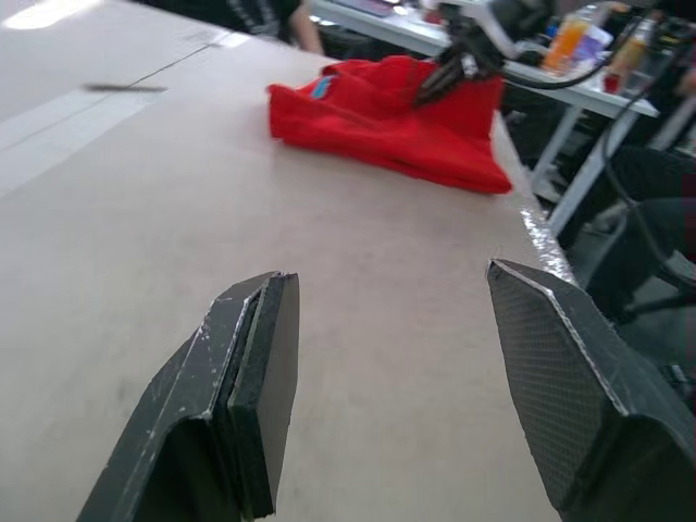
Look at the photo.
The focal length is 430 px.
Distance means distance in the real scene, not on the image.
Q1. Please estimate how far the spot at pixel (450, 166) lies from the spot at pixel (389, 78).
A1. 12.4cm

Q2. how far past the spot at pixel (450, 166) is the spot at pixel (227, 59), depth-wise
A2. 12.8cm

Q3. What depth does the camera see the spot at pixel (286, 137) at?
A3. 36.1cm

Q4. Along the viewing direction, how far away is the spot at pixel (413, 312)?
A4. 23.7cm

